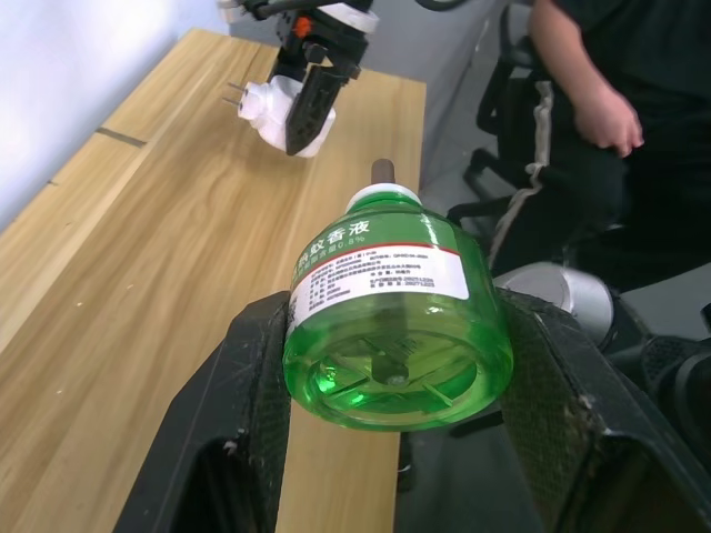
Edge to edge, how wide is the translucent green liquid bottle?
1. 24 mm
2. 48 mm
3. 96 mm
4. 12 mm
2.

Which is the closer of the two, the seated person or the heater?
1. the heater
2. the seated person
1.

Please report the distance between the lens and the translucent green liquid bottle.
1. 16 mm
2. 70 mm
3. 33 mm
2.

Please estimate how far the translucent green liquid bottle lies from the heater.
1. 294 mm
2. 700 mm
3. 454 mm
1.

